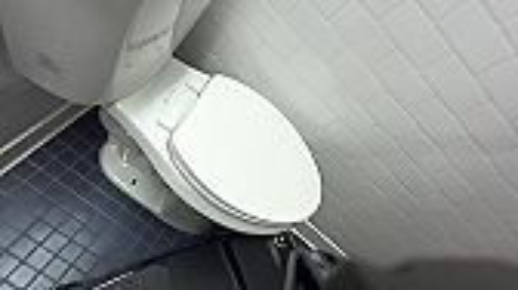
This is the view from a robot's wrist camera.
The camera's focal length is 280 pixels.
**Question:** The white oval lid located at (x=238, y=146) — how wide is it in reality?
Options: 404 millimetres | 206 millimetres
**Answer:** 404 millimetres

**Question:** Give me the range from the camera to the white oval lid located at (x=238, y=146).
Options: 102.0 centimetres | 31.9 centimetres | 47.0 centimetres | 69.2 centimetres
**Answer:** 69.2 centimetres

